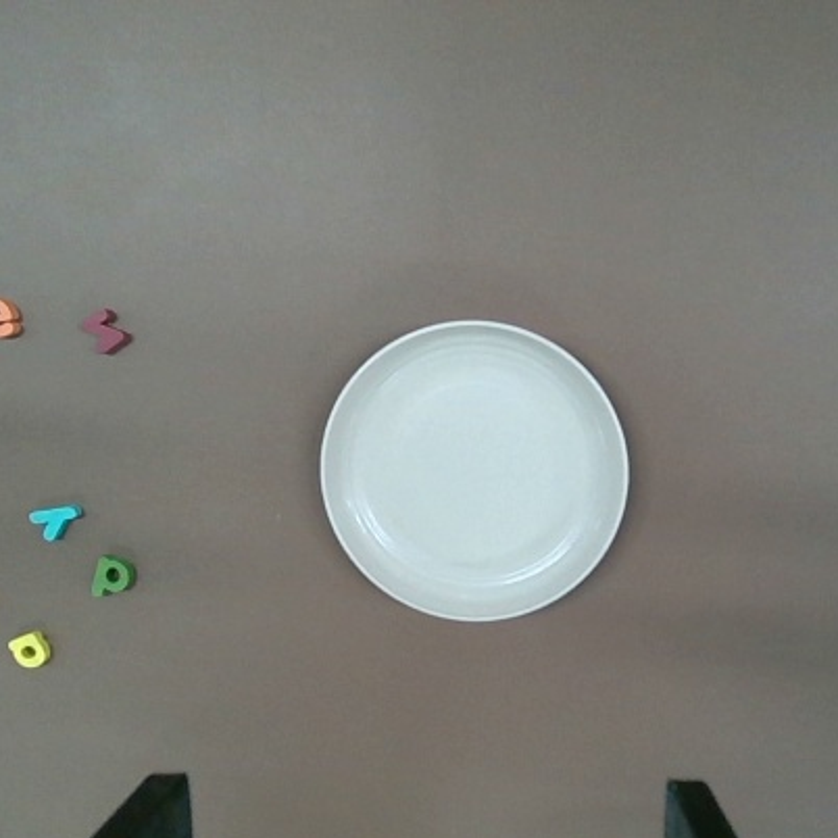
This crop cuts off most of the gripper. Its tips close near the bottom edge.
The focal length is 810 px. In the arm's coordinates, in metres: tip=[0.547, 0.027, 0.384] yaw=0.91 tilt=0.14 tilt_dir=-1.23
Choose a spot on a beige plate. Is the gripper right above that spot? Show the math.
Beige plate: pixel (474, 470)
Going straight down, the gripper lands at: (509, 459)
Offset right in the picture ≈ -0.024 m
Offset up in the picture ≈ -0.007 m
Picture right, in the arm's axes = (cos(yaw), sin(yaw)) = (cos(0.91), sin(0.91)) = (0.614, 0.790)
Picture up, in the arm's axes = (-sin(yaw), cos(yaw)) = (-0.790, 0.614)
Move = offset right * picture right + offset up * picture up = -0.024 * (0.614, 0.790) + (-0.007) * (-0.790, 0.614) = (-0.009, -0.023) m
Goal = tip + move = (0.547, 0.027) + (-0.009, -0.023) = (0.538, 0.004) m
Distance to move = sqrt((-0.009)^2 + (-0.023)^2) = 0.025 m
Lined up (within 0.02 m)? 0.025 >= 0.02, so no
